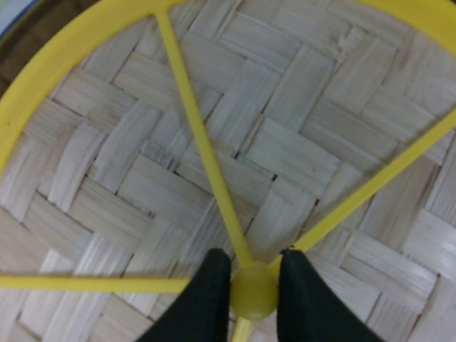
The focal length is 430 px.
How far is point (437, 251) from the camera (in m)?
0.144
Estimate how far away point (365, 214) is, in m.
0.145
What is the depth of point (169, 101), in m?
0.154
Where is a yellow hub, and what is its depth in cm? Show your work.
Location: (254, 292)
Edges: (254, 263), (254, 320)
Span in pixels = 320 - 263 = 57 px
Actual span ~ 1.5 cm
Distance from the camera = focal length * actual span / span in pixels = 430 * 1.5 / 57 = 11.3 cm
